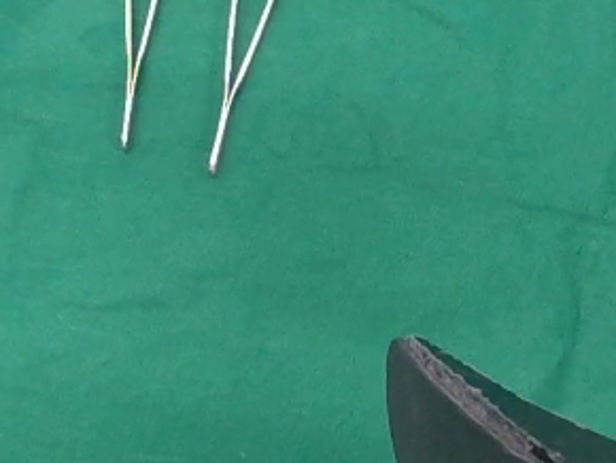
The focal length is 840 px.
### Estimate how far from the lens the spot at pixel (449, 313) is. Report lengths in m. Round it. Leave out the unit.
0.32

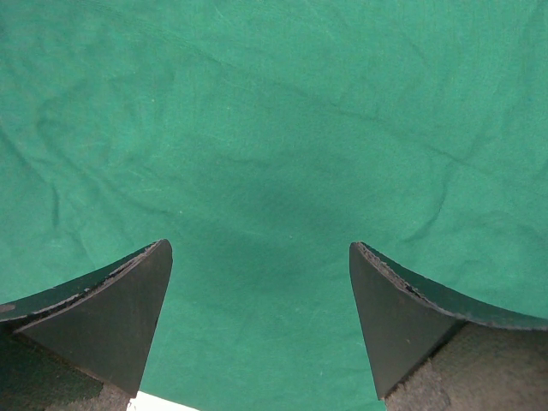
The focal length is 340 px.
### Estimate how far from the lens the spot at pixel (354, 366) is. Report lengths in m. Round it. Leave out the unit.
0.31

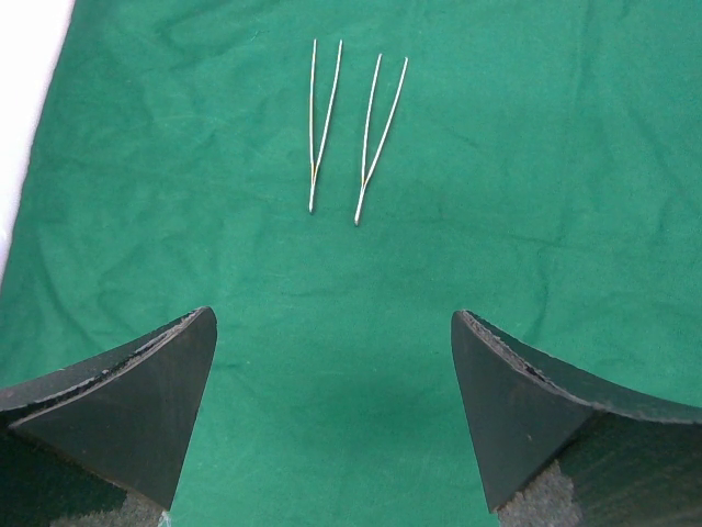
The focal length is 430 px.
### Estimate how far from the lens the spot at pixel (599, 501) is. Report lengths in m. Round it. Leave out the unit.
0.06

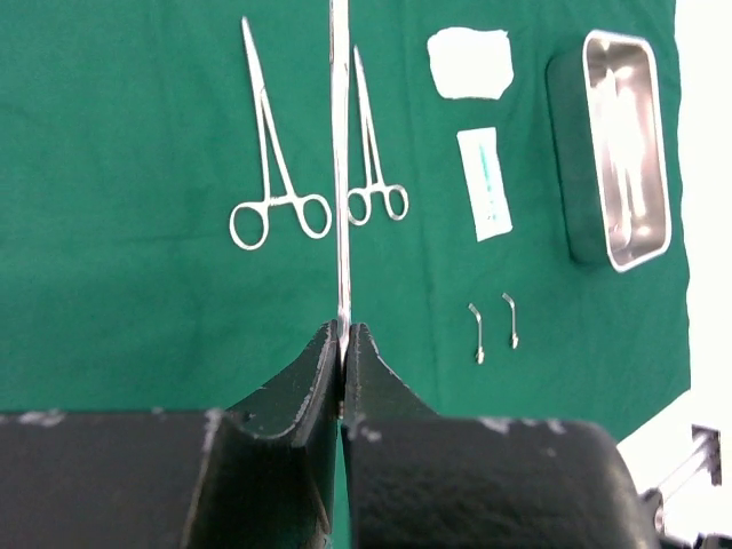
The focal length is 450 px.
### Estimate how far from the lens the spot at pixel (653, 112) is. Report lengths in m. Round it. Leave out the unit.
0.52

